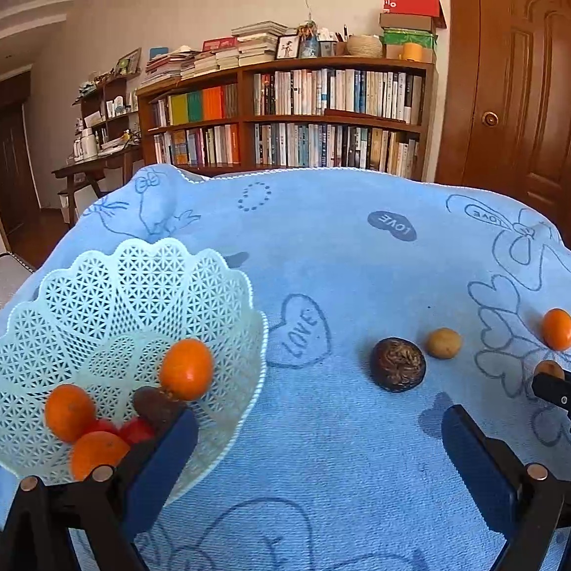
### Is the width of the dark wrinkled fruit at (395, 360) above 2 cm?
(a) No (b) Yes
b

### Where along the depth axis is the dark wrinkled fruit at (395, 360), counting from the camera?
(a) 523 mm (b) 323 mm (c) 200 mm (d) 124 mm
c

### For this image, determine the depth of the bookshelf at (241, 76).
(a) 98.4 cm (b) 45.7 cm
a

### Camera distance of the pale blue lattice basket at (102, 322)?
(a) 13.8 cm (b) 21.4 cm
b

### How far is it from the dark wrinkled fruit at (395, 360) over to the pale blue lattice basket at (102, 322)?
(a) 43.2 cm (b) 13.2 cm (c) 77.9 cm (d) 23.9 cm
d

